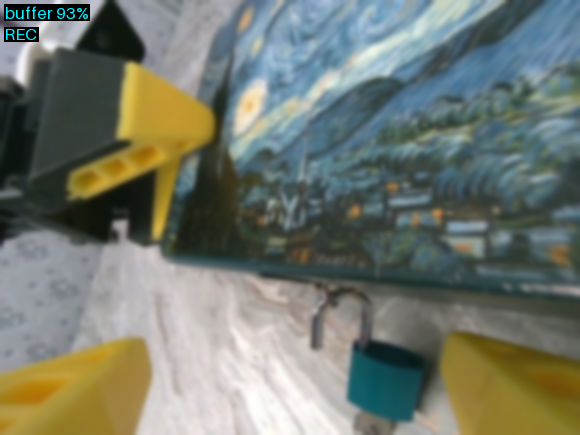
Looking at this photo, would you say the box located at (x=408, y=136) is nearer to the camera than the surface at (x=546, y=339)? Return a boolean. True
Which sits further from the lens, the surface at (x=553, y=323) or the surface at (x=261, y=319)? The surface at (x=261, y=319)
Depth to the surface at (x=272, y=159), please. 11 cm
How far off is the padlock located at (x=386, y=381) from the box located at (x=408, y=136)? 9 cm
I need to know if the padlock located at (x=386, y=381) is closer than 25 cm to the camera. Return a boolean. True
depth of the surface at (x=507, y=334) 11 cm
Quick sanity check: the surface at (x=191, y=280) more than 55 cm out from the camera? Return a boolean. False
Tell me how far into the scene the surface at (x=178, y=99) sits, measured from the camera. 14 cm
